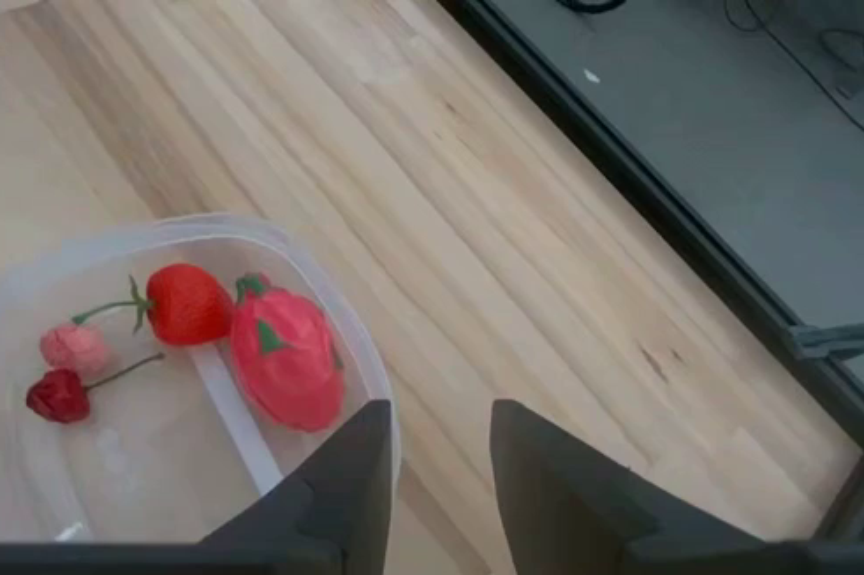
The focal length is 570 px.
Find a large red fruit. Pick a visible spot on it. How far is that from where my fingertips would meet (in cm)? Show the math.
Where the fingertips would meet: at (451, 417), depth ≈ 10.9 cm
Large red fruit: at (284, 352), depth ≈ 24.4 cm
Forward = object depth - fingertip depth = 24.4 - 10.9 = 13.5 cm
Right of the fingertips ≈ -5.8 cm
Down from the fingertips ≈ -0.5 cm
Distance = √(forward² + right² + down²) = √(13.5² + (-5.8)² + (-0.5)²) = 14.7 cm
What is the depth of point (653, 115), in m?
1.821
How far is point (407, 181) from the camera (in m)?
0.363
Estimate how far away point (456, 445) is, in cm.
30.1
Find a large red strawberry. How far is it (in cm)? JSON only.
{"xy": [185, 301], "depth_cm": 25.7}
